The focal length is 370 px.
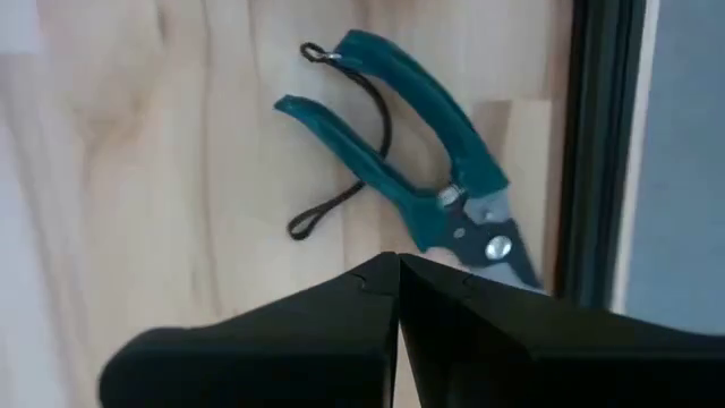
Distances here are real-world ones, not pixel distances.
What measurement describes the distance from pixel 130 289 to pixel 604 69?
238mm

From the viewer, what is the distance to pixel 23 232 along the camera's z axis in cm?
15.9

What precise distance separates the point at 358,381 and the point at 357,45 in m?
0.128

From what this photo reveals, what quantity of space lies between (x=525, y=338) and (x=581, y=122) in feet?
0.536

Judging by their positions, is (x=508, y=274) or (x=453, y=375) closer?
(x=453, y=375)

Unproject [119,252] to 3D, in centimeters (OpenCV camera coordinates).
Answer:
(-11.1, 2.1, 16.6)

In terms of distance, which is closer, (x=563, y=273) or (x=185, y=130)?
(x=185, y=130)

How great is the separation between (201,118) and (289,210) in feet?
0.182

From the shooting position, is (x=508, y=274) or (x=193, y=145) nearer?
(x=193, y=145)

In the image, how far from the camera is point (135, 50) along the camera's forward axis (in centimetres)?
15.1

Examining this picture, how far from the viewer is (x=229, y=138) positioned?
16.3 cm

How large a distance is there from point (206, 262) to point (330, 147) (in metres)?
0.080

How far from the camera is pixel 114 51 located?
15.0cm

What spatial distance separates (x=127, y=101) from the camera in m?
0.154

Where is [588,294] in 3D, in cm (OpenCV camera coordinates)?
(11.7, 4.5, 18.9)

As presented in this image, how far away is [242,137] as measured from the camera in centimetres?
16.4

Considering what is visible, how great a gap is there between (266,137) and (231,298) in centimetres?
7.9

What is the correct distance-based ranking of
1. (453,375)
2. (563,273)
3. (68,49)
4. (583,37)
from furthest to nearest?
1. (563,273)
2. (583,37)
3. (68,49)
4. (453,375)

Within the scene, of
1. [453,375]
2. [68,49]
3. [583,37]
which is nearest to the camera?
[453,375]

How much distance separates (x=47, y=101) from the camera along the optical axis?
150mm

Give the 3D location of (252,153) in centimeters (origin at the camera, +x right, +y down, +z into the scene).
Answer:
(-5.0, -2.4, 16.6)

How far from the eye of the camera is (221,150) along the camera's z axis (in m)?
0.163

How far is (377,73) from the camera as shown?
0.475ft
